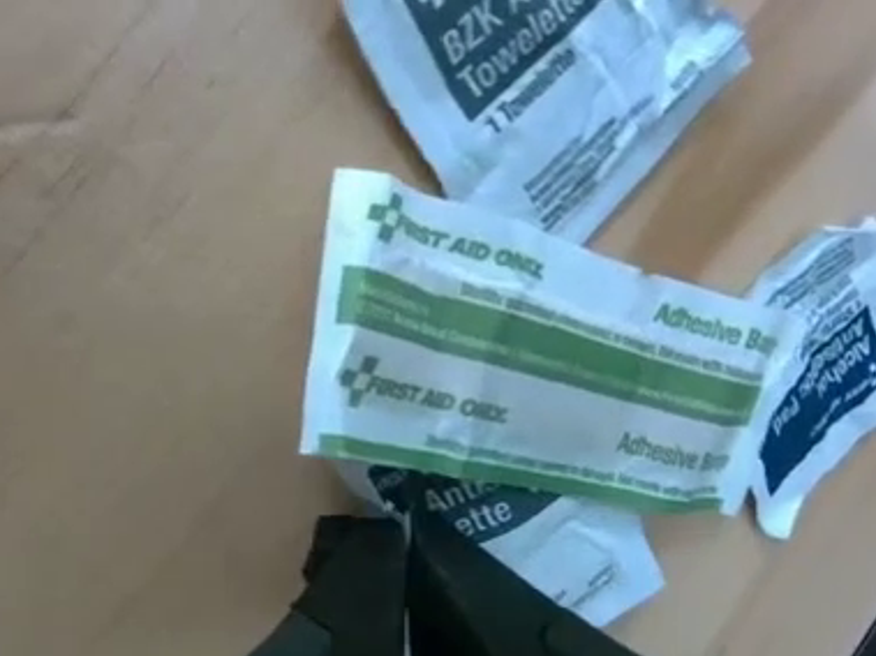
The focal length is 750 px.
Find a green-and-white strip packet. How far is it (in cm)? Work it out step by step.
Pixel: (539, 368)
Edges: (527, 486), (569, 243)
Apparent size = sqrt((569 - 527)^2 + (486 - 243)^2) = 247 px
True size: about 3.4 cm
Depth = focal length * true size / apparent size = 750 * 3.4 / 247 = 10.3 cm
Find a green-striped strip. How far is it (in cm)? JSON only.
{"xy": [461, 329], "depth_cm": 9.5}
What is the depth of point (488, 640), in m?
0.067
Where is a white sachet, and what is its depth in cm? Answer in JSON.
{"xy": [548, 91], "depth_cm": 9.4}
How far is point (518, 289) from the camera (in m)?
0.097
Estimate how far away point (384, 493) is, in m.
0.101
